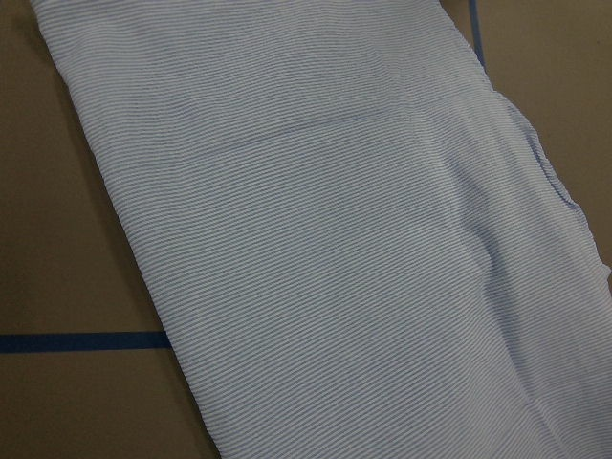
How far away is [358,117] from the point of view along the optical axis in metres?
0.334

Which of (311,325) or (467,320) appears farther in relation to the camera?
(467,320)

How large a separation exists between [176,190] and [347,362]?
5.84 inches

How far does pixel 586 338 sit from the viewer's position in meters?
0.350

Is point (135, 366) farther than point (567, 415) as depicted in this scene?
No

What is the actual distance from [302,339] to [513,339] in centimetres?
17.7

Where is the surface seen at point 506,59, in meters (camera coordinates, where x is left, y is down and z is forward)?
(-0.199, -0.171, 0.441)

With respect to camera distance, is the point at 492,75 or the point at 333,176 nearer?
the point at 333,176

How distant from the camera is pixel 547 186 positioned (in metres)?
0.400

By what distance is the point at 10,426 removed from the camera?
227 mm

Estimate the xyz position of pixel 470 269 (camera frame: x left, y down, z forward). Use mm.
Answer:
(-121, 27, 328)

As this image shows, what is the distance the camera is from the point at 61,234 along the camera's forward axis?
259 millimetres

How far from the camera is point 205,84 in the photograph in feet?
0.977

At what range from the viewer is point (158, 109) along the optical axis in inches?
11.17

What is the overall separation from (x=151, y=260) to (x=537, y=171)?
337mm

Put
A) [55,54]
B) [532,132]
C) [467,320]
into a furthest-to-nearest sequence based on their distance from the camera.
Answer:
[532,132] > [467,320] > [55,54]

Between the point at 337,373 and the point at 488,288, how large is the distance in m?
0.144

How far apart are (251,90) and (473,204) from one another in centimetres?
19.0

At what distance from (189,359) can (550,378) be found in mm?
262

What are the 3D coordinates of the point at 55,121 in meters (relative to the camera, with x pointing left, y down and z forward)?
(0.154, -0.068, 0.274)

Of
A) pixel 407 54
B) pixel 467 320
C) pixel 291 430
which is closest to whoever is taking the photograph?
pixel 291 430

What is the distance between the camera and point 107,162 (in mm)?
273

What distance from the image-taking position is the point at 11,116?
26.6 cm
